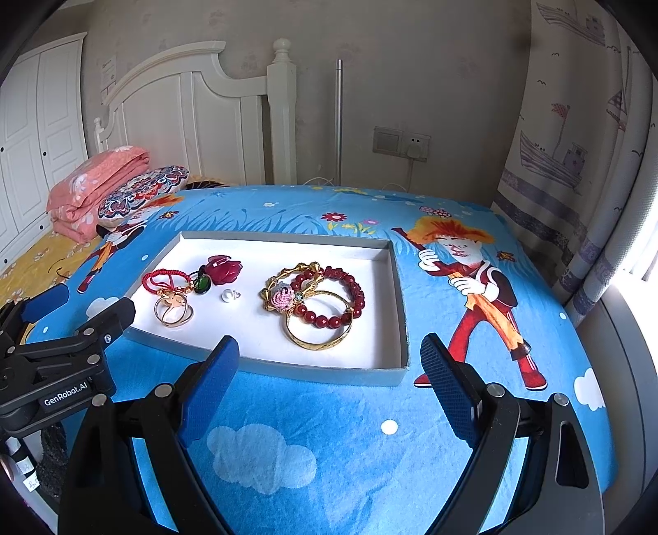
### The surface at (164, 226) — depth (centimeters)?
38.9

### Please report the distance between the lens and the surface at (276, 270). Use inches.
11.5

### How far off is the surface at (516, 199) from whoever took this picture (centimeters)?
41.9

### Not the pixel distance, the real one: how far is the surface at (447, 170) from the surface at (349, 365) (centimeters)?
72.3

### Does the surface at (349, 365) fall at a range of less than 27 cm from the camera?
Yes.

